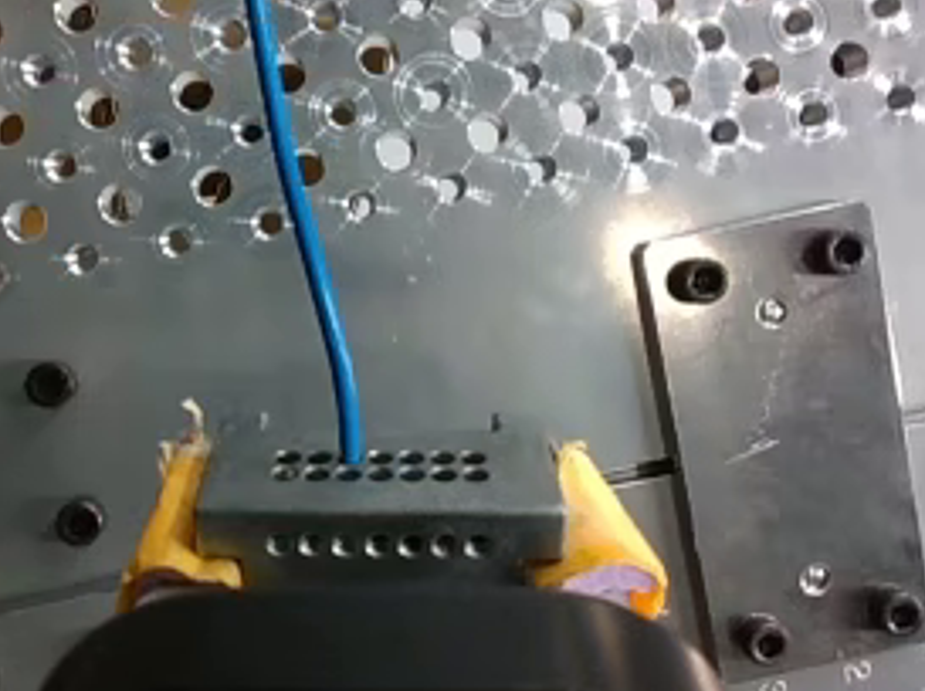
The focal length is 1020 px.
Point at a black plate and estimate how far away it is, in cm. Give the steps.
Pixel: (791, 431)
Edges: (748, 223), (826, 663)
Apparent size = √((826 − 748)² + (663 − 223)²) = 447 px
Real size ≈ 10.0 cm
Depth = focal length × real size / apparent size = 1020 × 10.0 / 447 = 22.8 cm
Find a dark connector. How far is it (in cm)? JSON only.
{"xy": [387, 479], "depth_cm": 11.5}
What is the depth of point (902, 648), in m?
0.233
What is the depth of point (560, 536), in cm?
11.1
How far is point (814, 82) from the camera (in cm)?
22.3
